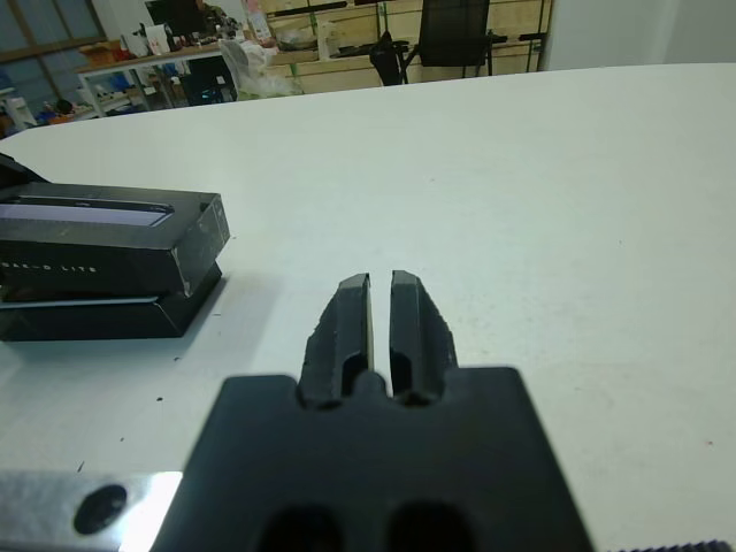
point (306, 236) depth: 0.223 m.
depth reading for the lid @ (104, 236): 0.143 m.
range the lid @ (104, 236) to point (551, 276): 0.204 m.
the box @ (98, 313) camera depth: 0.155 m.
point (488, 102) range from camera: 0.436 m.
